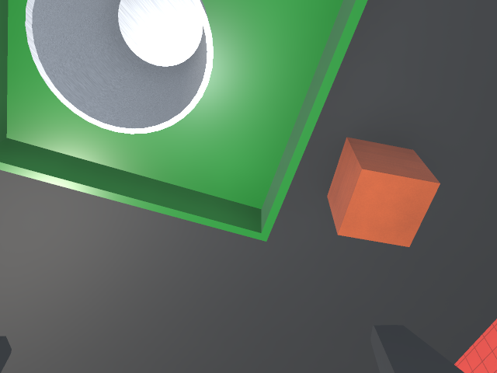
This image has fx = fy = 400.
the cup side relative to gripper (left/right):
left
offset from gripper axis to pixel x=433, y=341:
20.9 centimeters to the right, 26.8 centimeters down
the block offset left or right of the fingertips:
10.4 centimeters to the right
